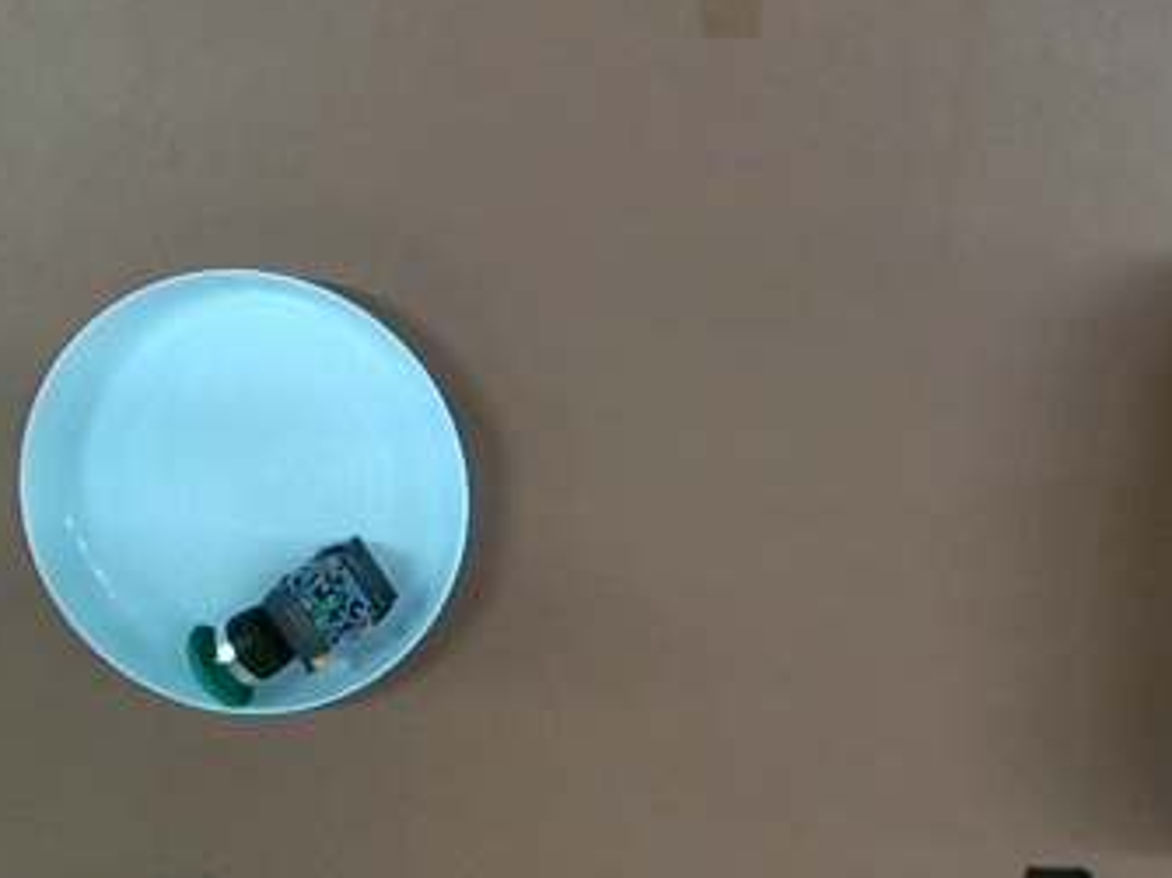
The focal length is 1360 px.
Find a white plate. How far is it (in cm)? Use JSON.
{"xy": [236, 425], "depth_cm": 56.2}
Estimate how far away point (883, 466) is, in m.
0.560
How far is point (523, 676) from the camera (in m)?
0.576
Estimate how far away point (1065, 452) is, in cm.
55.7
